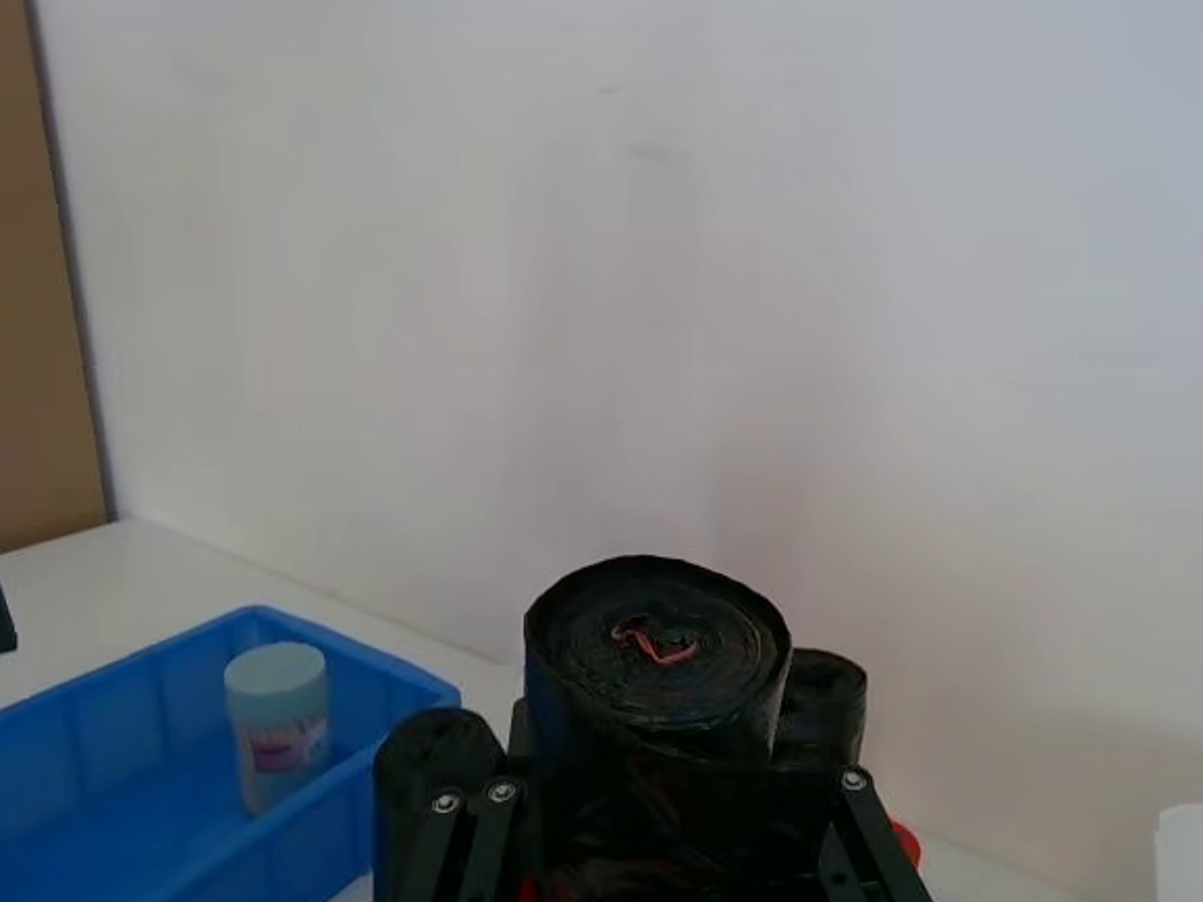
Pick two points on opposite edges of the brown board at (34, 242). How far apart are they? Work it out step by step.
Actual size: about 41.4 cm
Endpoints: (34, 52), (34, 541)
Size in the image = 541 - 52 = 489 px
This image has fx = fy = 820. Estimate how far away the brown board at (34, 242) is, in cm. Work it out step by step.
Distance = focal length * actual size / size in the image = 820 * 41.4 / 489 = 69.4 cm
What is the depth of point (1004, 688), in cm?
41.2
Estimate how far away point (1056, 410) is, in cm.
36.8
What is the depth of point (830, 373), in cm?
41.9
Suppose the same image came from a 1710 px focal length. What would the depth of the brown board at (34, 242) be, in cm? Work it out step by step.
Distance = focal length * actual size / size in the image = 1710 * 41.4 / 489 = 144.8 cm
